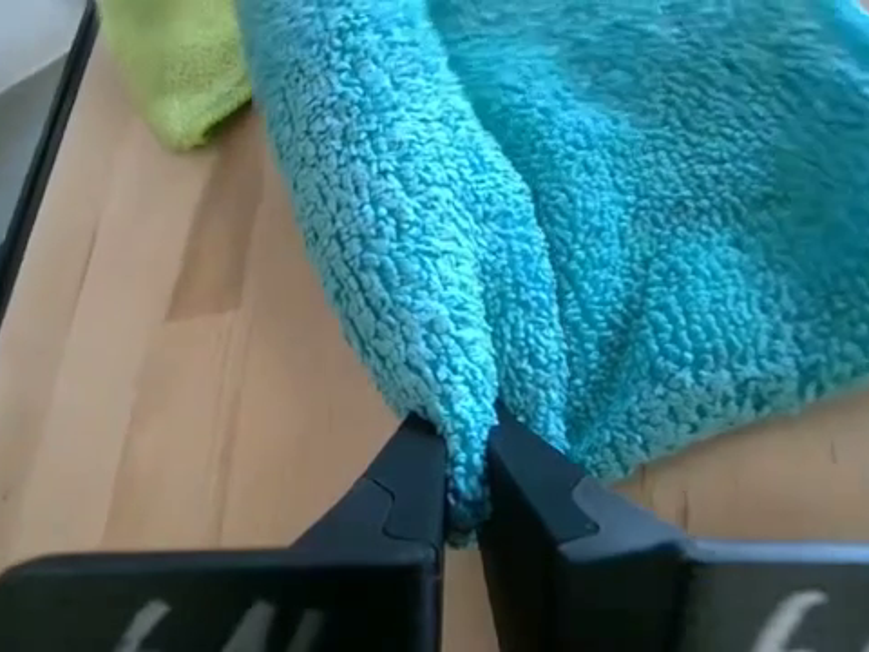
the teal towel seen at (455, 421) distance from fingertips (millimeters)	18
